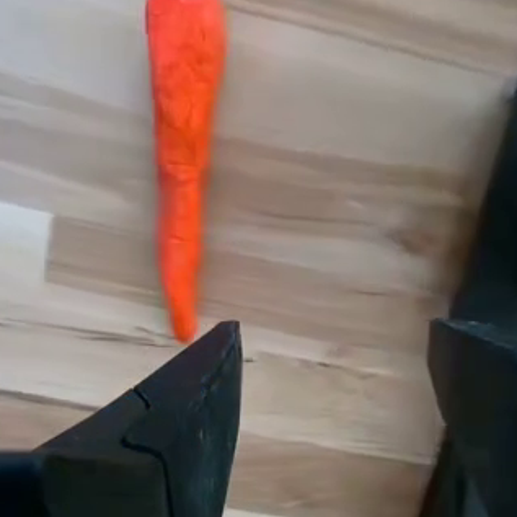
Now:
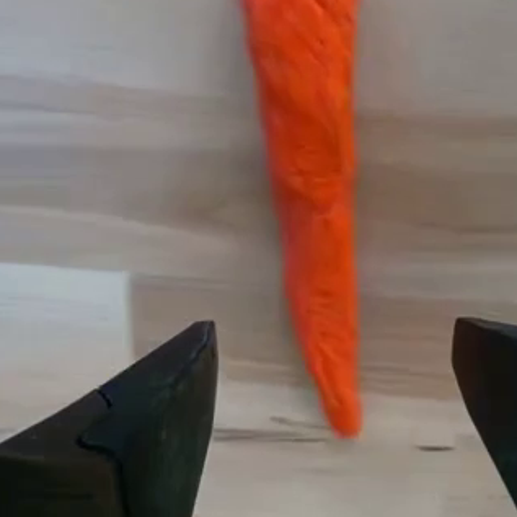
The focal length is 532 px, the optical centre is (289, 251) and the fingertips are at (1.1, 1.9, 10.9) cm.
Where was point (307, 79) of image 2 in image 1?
[184, 109]
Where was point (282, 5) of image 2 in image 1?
[174, 67]
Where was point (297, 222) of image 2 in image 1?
[168, 194]
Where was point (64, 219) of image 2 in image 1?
[14, 170]
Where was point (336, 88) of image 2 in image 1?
[197, 116]
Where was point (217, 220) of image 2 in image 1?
[117, 187]
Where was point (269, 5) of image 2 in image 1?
[166, 65]
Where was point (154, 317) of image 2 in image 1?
[65, 245]
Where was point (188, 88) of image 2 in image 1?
[108, 101]
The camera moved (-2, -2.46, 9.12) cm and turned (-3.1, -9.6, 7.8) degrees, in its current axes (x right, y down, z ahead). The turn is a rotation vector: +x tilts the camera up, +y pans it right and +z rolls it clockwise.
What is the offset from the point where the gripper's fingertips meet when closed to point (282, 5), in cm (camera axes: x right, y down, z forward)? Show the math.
Match in image 1: (174, 67)
Lens distortion: small
Corrected for the turn = (174, 67) rotated by (3.1, 9.6, -7.8) degrees = (238, 51)
Shift in y = 51 - 5 = 46 px
Pixels from centre = 51 - 251 = -200 px
Depth = (focal length · move down - pixels from centre · move ahead) / shift = (532 · (-2.46) - (-200) · 9.12) / 46 = (-1308.72 - (-1824)) / 46 = 515.28 / 46 = 11.2 cm
Right of the camera = (x - centre x) · depth / focal length = (282 - 289) · 11.2 / 532 = -0.1 cm
Down from the camera = (y - centre y) · depth / focal length = (5 - 251) · 11.2 / 532 = -5.2 cm
Offset = (right, down, depth) - fingertips = (-0.1, -5.2, 11.2) - (1.1, 1.9, 10.9) = (-1.2, -7.1, 0.3) cm
Would closing now pinch that exact spot? no
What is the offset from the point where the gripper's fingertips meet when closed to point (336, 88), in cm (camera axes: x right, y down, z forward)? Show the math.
Match in image 1: (197, 116)
Lens distortion: small
Corrected for the turn = (197, 116) rotated by (3.1, 9.6, -7.8) degrees = (267, 95)
Shift in x = 267 - 336 = -69 px
Pixels from centre = 267 - 289 = -22 px
Depth = (focal length · move right - pixels from centre · move ahead) / shift = (532 · (-2) - (-22) · 9.12) / (-69) = (-1064 - (-200.64)) / (-69) = -863.36 / (-69) = 12.5 cm
Right of the camera = (x - centre x) · depth / focal length = (336 - 289) · 12.5 / 532 = 1.1 cm
Down from the camera = (y - centre y) · depth / focal length = (88 - 251) · 12.5 / 532 = -3.8 cm
Offset = (right, down, depth) - fingertips = (1.1, -3.8, 12.5) - (1.1, 1.9, 10.9) = (0.0, -5.7, 1.6) cm
Would closing now pinch that exact spot? no
